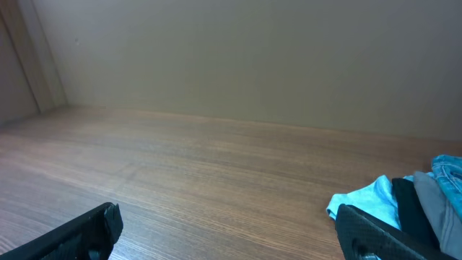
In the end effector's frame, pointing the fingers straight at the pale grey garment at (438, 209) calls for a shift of 261 millimeters to the right and 141 millimeters down.
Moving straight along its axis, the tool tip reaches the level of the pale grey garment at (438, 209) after 153 millimeters.
